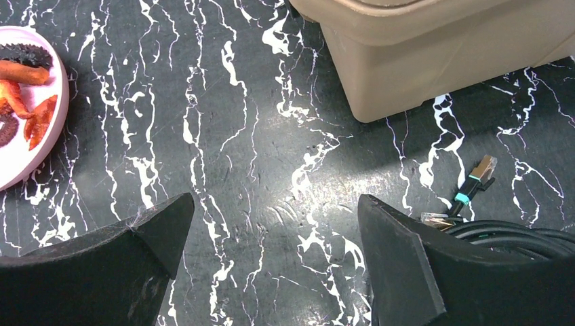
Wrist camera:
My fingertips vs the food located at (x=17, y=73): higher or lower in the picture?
In the picture, the fingertips appear lower than the food located at (x=17, y=73).
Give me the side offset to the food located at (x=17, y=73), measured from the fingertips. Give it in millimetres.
Looks like 280 mm left.
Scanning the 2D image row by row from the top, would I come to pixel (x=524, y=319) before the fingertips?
No.
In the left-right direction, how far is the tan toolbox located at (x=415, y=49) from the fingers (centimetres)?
For the tan toolbox located at (x=415, y=49): 7.5 cm right.
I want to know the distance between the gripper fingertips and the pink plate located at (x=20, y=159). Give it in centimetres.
33.0 cm in a straight line.
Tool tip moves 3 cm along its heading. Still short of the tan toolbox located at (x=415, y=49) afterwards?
yes
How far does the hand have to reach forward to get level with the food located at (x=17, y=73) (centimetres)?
About 19.9 cm.
